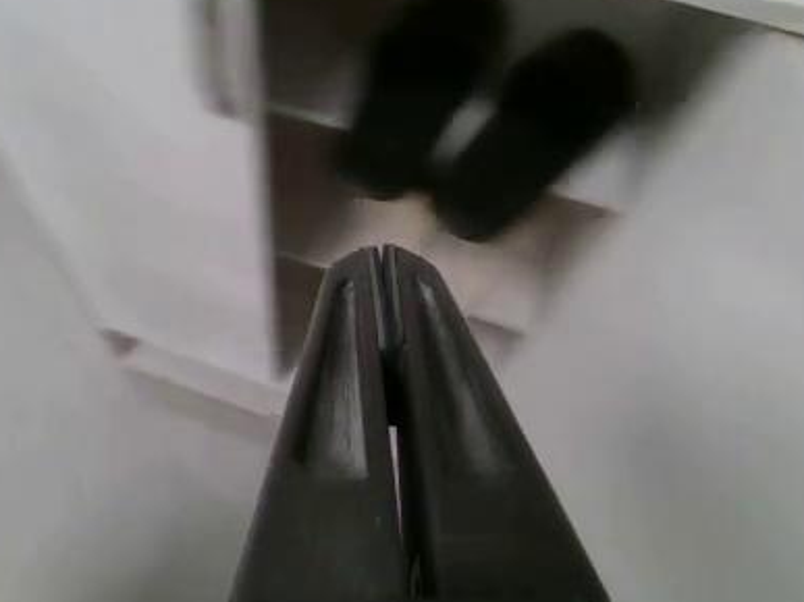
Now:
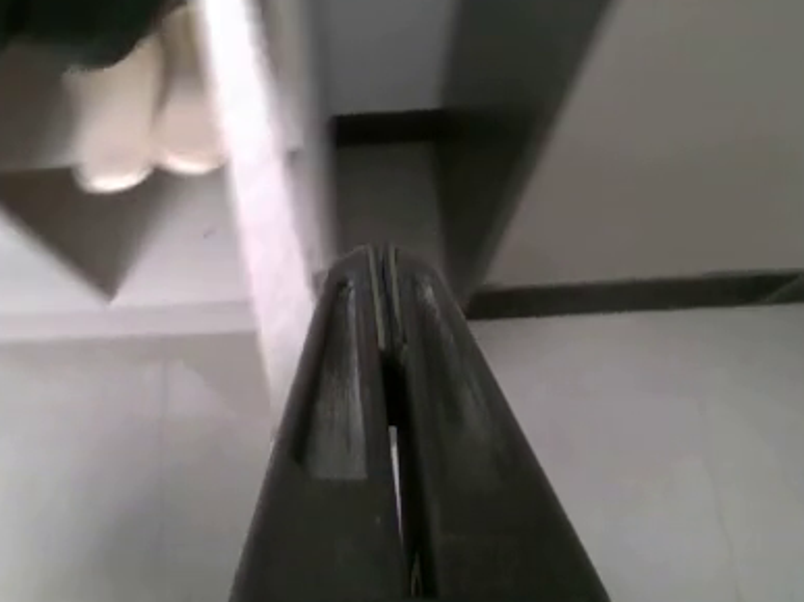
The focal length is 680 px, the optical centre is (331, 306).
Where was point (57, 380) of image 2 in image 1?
[184, 427]
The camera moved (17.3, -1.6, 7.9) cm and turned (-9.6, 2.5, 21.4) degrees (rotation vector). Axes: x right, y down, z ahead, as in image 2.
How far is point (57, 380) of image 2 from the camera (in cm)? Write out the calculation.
In image 1: (184, 427)
Lens distortion: small
With the camera's turn undone = (184, 427) rotated by (9.6, -2.5, -21.4) degrees = (190, 365)
Parallax in x = 190 − 57 = 133 px
Pixels from centre = 190 − 331 = -141 px
Depth = (focal length × move right − pixels from centre × move ahead) ÷ parallax = (680 × 17.3 − (-141) × 7.9) ÷ 133 = (11764 − (-1113.9)) ÷ 133 = 12877.9 ÷ 133 = 96.8 cm
